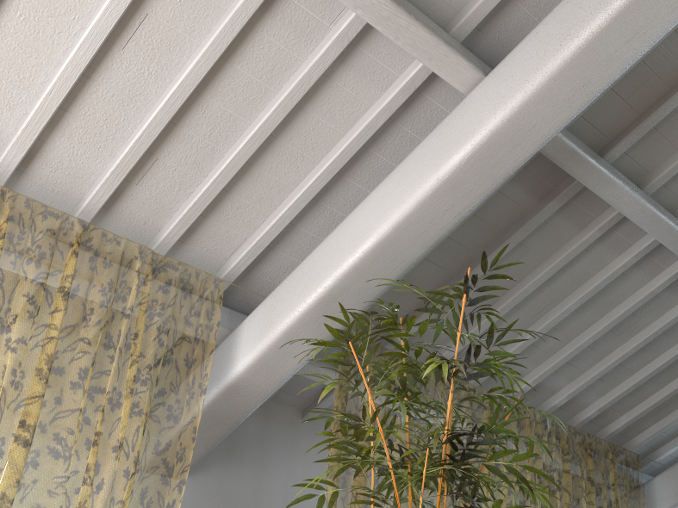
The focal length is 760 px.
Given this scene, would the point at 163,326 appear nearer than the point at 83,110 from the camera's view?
No

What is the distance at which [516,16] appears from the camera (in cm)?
355

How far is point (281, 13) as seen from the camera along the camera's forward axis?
3.34 meters

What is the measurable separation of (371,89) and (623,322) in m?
2.86

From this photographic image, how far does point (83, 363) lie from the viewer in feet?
32.7

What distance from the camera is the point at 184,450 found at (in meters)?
9.32

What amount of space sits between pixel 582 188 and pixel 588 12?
60.9 inches

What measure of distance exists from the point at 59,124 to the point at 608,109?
2772 millimetres

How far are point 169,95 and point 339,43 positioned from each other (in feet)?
2.62

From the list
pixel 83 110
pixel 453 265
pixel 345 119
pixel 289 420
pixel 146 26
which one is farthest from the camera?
pixel 289 420

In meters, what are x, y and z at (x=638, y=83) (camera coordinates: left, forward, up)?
(-1.58, 3.94, 0.90)

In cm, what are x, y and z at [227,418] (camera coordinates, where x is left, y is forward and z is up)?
(63, 435, -93)

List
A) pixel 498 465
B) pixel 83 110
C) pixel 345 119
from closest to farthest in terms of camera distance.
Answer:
pixel 83 110, pixel 345 119, pixel 498 465

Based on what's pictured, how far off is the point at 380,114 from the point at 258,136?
1.97 ft

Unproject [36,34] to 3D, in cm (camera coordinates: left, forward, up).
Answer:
(125, 323, 91)

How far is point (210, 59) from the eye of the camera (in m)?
3.37

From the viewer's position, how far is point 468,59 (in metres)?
3.38

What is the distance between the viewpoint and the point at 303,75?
350 centimetres

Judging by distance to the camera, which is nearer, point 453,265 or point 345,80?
point 345,80

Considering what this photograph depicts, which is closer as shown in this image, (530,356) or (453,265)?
(453,265)

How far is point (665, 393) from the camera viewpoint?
241 inches

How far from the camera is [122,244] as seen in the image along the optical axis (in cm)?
1045

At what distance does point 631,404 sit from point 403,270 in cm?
344
